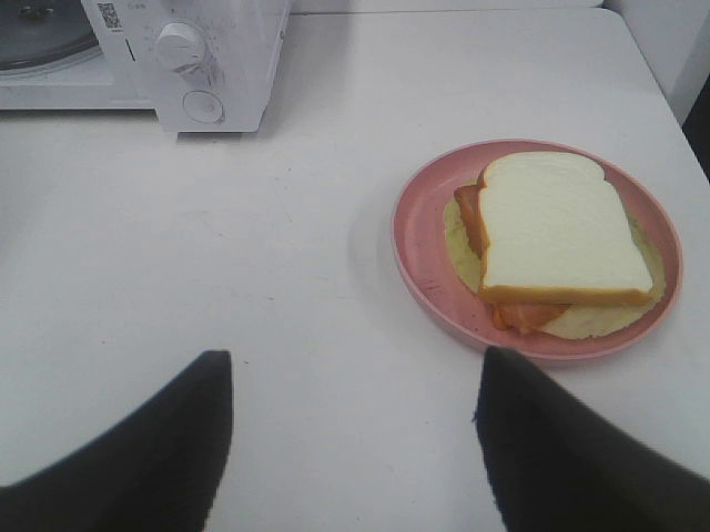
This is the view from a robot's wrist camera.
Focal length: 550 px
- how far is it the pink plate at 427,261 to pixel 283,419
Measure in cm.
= 15.9
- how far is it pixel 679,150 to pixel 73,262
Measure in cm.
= 54.0
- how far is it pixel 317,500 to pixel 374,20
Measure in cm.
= 56.0
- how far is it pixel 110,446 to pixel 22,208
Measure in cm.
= 49.7
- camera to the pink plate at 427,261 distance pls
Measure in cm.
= 42.9
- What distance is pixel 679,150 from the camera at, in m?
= 0.514
